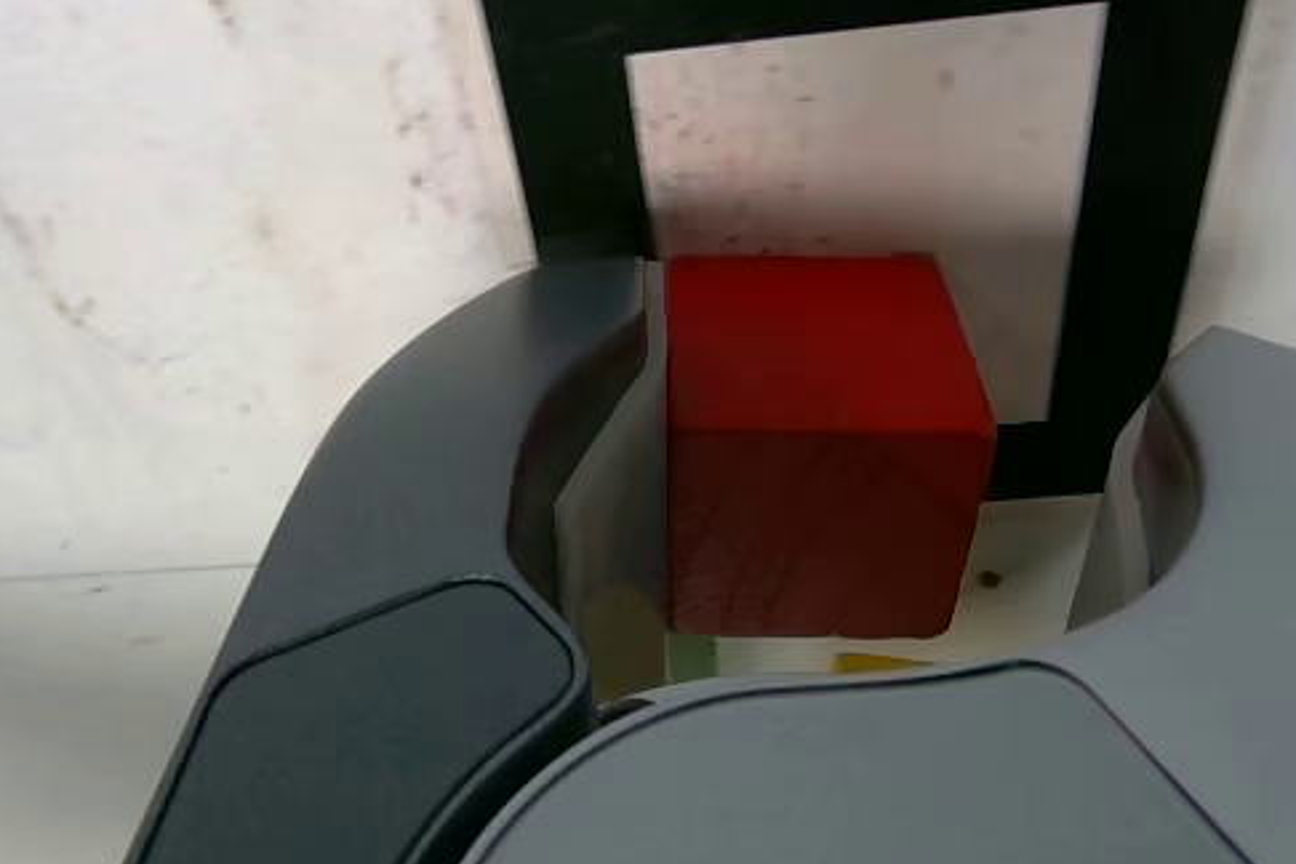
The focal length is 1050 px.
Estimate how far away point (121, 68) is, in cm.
14.0
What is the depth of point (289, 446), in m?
0.18
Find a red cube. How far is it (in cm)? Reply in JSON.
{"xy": [833, 428], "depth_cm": 12.1}
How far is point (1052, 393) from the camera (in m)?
0.17
